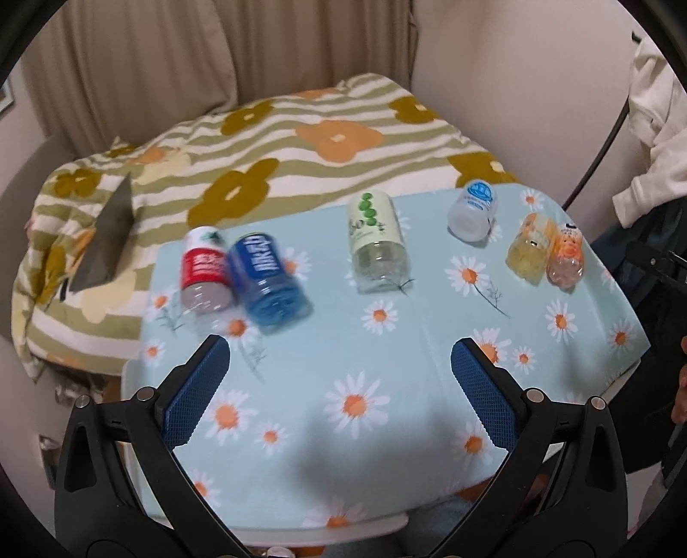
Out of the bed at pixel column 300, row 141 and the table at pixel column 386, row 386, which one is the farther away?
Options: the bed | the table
the bed
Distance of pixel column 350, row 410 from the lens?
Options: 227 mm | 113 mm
227 mm
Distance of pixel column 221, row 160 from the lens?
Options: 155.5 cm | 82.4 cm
82.4 cm
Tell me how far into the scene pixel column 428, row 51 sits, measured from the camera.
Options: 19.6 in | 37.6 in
37.6 in
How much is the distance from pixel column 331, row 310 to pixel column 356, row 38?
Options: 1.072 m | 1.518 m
1.518 m
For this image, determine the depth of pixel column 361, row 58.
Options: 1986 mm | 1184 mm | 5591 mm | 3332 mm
1184 mm
